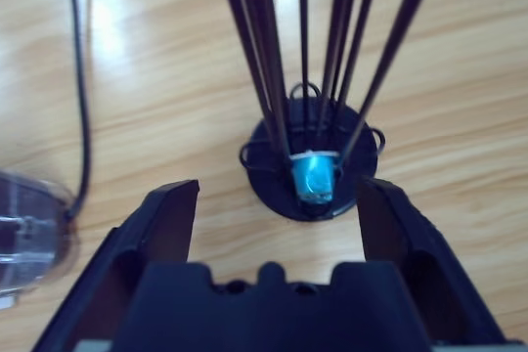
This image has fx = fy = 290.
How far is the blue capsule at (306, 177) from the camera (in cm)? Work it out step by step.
Physical size ≈ 2.5 cm
Opposite edges: (292, 177), (333, 177)
Size in pixels = 333 - 292 = 41 px
Distance from the camera = focal length · physical size / size in pixels = 290 · 2.5 / 41 = 17.7 cm
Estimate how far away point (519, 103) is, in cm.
24.4
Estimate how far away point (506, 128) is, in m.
0.241
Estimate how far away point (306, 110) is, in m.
0.243
